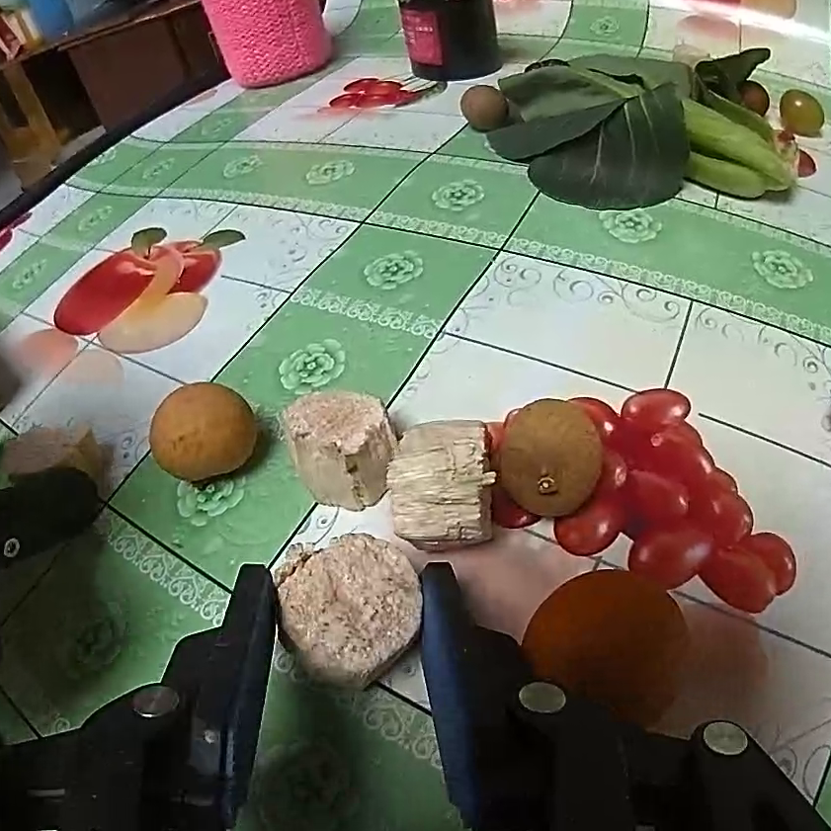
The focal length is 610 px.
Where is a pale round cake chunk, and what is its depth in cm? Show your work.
Pixel: (348, 619)
Opposite edges: (338, 538), (366, 686)
Size in the image = √((366 − 338)² + (686 − 538)²) = 151 px
Actual size ≈ 3.0 cm
Depth = focal length × actual size ÷ size in the image = 610 × 3.0 ÷ 151 = 12.1 cm
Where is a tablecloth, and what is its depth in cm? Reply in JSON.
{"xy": [625, 321], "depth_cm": 16.5}
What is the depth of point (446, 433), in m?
0.125
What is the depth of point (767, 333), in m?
0.148
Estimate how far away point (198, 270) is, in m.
0.237
